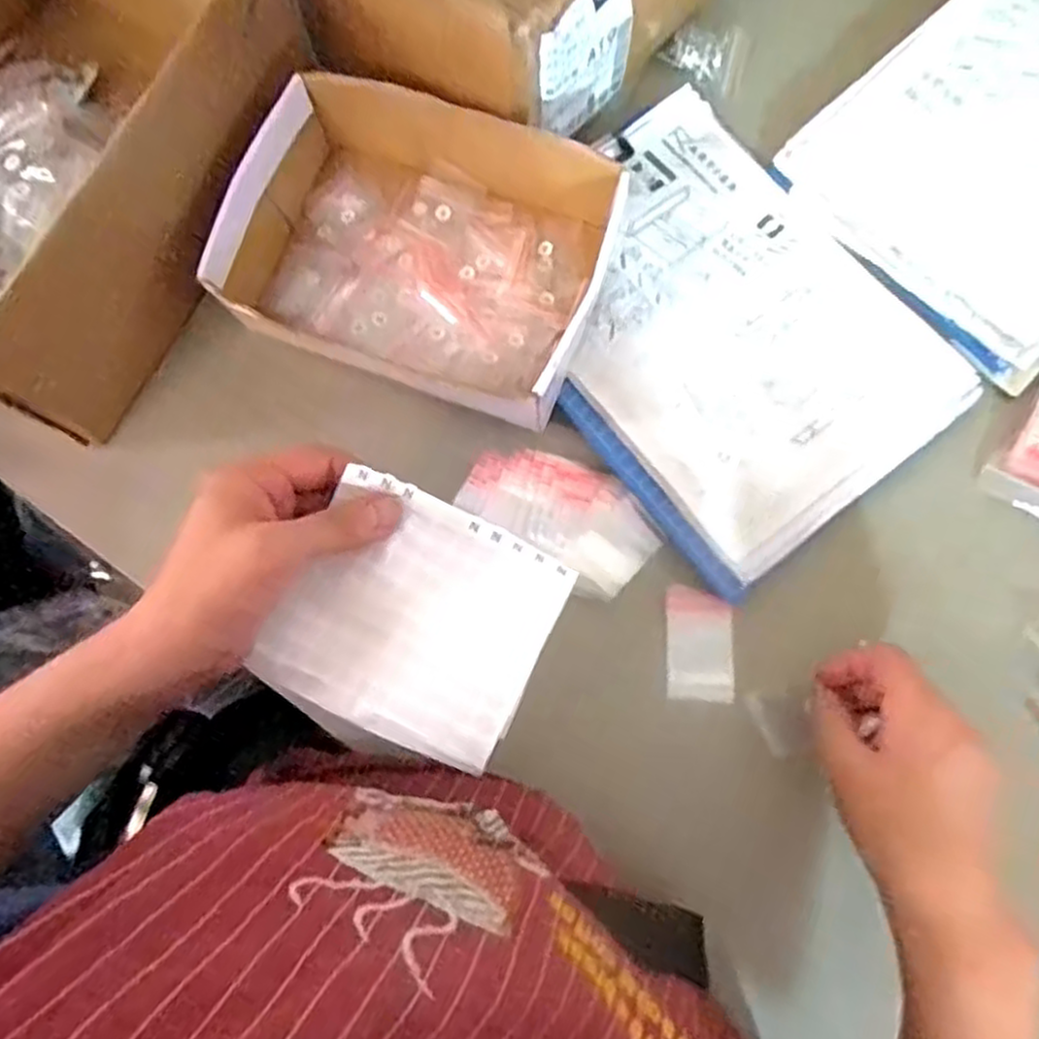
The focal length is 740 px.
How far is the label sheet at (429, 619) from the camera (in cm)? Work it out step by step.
Endpoints: (285, 593), (516, 710)
Real size ≈ 12.2 cm
Size in the image = √((516 - 285)² + (710 - 593)²) = 259 px
Distance = focal length · real size / size in the image = 740 · 12.2 / 259 = 34.9 cm
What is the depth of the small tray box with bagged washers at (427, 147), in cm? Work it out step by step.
Endpoints: (234, 173), (593, 306)
Real size ≈ 24.3 cm
Size in the image = √((593 - 234)² + (306 - 173)²) = 383 px
Distance = focal length · real size / size in the image = 740 · 24.3 / 383 = 47.0 cm
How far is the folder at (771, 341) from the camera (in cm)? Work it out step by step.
Endpoints: (598, 145), (911, 457)
Real size ≈ 29.3 cm
Size in the image = √((911 - 598)² + (457 - 145)²) = 442 px
Distance = focal length · real size / size in the image = 740 · 29.3 / 442 = 49.1 cm
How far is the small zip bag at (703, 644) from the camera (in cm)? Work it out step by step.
Endpoints: (697, 589), (699, 701)
Real size ≈ 6.9 cm
Size in the image = √((699 - 697)² + (701 - 589)²) = 112 px
Distance = focal length · real size / size in the image = 740 · 6.9 / 112 = 45.6 cm
